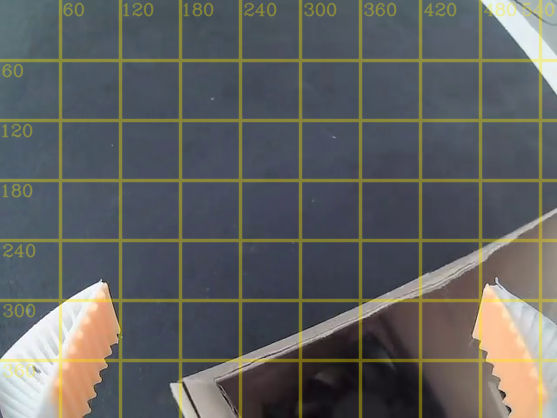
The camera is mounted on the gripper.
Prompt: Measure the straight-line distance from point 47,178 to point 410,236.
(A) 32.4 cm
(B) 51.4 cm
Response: A

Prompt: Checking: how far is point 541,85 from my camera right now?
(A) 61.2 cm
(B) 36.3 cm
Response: A

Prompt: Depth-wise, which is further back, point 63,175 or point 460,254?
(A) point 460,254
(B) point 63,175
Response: A

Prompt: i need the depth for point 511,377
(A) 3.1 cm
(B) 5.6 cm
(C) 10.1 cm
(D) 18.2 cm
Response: C

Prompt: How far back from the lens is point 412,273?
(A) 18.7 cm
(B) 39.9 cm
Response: B

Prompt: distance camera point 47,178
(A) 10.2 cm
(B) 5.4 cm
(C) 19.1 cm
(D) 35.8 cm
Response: D

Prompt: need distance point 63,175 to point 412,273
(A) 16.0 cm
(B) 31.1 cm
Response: B

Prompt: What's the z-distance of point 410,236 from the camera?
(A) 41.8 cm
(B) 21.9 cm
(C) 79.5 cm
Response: A

